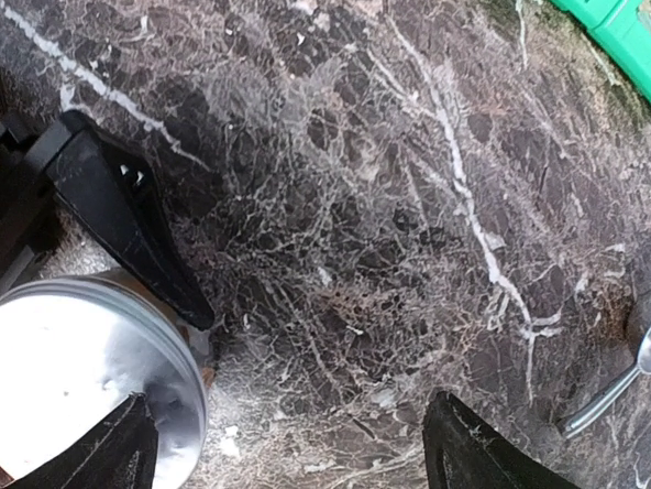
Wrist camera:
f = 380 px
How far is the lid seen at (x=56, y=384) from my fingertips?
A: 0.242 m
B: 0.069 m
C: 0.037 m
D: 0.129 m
B
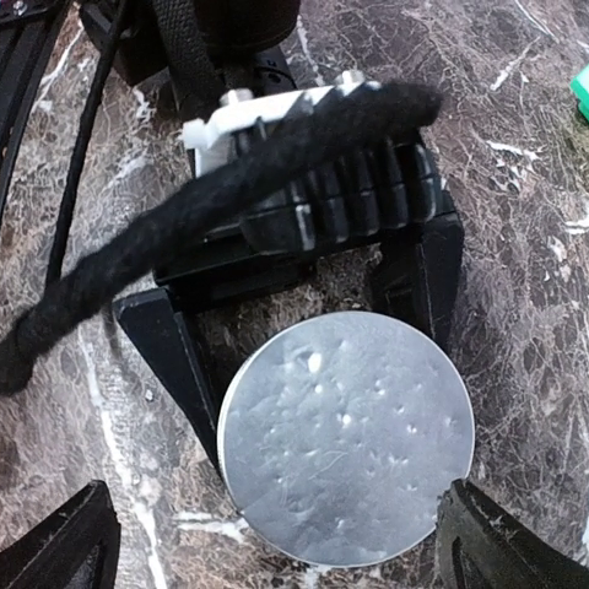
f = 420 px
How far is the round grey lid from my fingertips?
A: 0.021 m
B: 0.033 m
B
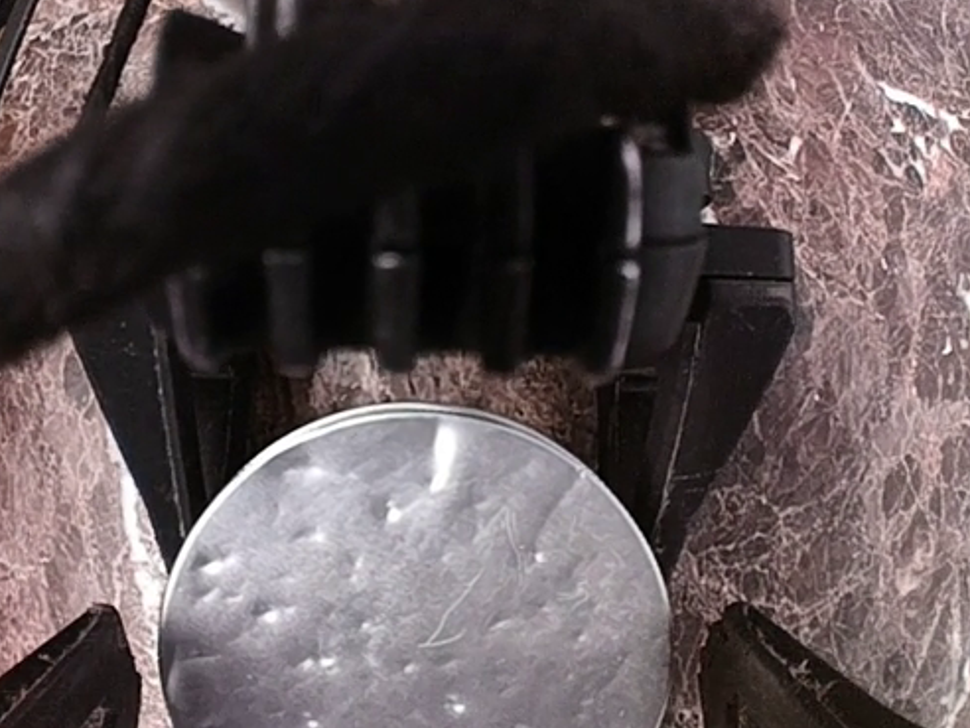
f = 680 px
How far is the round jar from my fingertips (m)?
0.008 m.
